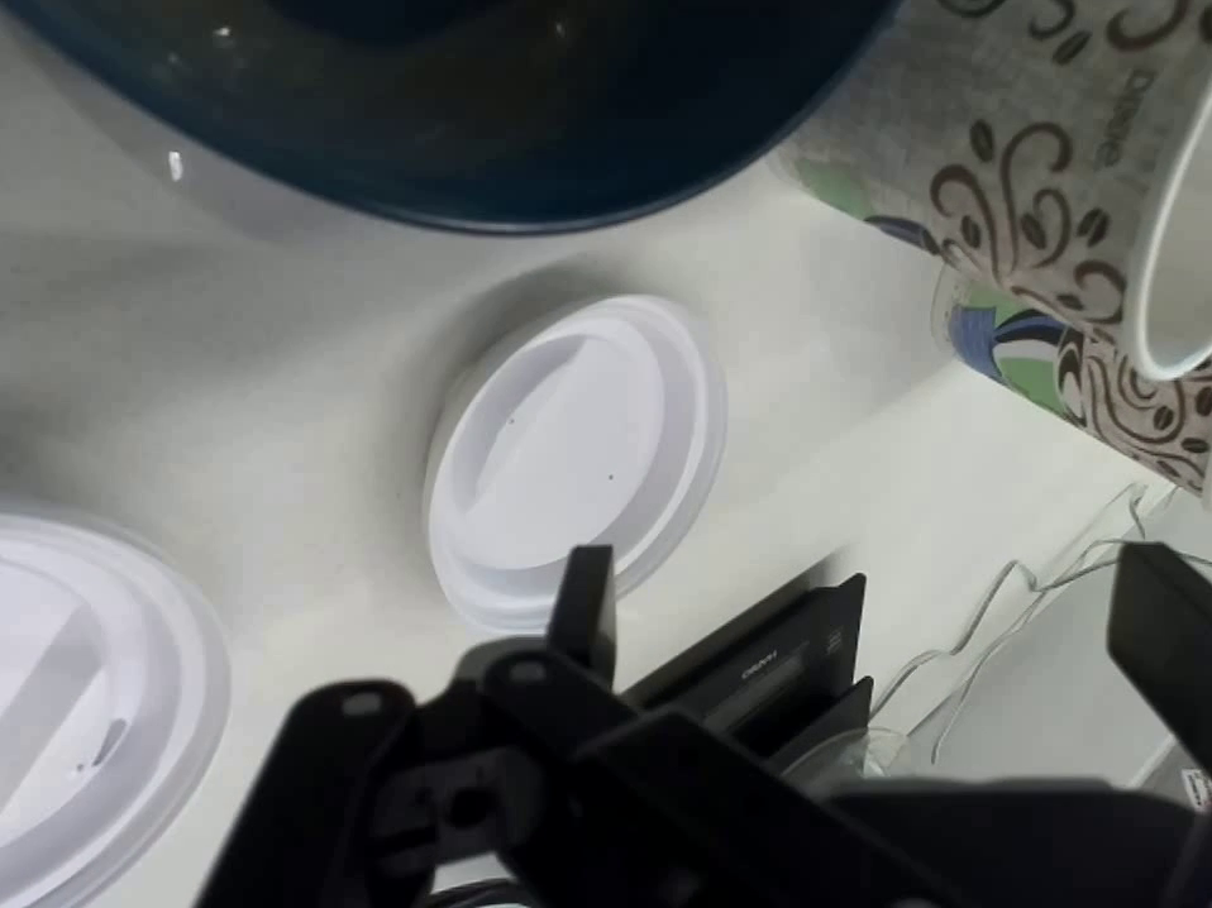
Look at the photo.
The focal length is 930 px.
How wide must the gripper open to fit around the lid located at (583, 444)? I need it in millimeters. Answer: A gripper closing on the lid located at (583, 444) needs an opening of about 96 millimeters.
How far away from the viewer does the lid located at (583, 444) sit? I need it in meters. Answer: Along the camera's viewing axis, the lid located at (583, 444) is 0.254 meters out.
